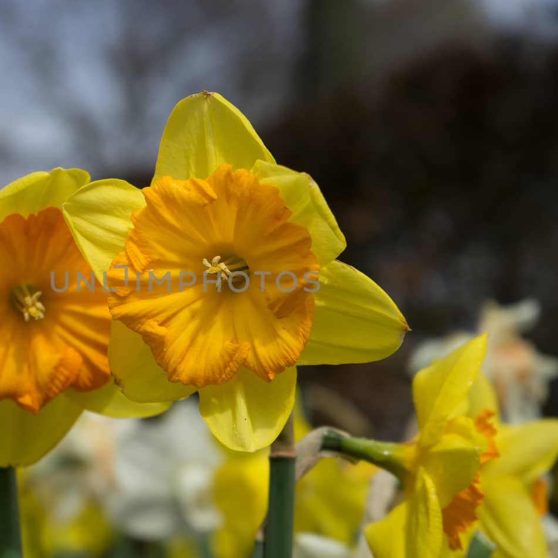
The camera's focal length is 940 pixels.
Input: How far is the white daffodil near (x=505, y=359) from where the picture was taken? Roughly is fine. Use a full sentence.
Output: In this image, the depth of the white daffodil near (x=505, y=359) is roughly 494mm.
